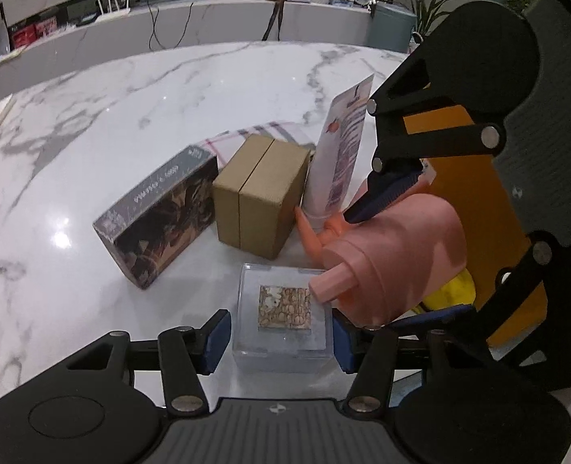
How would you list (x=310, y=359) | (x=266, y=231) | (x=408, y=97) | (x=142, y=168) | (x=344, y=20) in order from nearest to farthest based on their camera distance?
(x=408, y=97) < (x=310, y=359) < (x=266, y=231) < (x=142, y=168) < (x=344, y=20)

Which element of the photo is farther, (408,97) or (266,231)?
(266,231)

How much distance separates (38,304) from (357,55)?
0.619 m

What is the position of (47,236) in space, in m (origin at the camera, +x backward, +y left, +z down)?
(-0.203, 0.206, 0.002)

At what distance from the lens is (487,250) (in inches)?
7.12

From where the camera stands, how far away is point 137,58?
442 millimetres

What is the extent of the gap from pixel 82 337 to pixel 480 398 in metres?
0.214

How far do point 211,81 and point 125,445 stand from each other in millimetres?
428

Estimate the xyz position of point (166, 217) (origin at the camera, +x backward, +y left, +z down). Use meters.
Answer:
(-0.174, 0.073, -0.009)

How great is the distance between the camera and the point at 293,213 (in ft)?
0.666

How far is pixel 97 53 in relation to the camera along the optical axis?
122.2 centimetres

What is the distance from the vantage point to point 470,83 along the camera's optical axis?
0.080m

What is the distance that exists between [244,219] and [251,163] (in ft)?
0.114

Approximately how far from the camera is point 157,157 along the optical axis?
270 millimetres

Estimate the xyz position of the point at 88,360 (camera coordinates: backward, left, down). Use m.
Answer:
(-0.071, 0.060, 0.038)

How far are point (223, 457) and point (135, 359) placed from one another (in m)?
0.059

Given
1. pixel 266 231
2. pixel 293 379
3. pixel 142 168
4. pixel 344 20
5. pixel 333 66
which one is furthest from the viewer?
pixel 344 20

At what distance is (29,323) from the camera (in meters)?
0.156

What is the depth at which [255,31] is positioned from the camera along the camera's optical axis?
4.708 feet

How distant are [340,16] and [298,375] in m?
1.908

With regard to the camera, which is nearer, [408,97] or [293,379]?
[408,97]

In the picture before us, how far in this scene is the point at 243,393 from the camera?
0.156 m

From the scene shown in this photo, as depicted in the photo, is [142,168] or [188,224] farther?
[142,168]
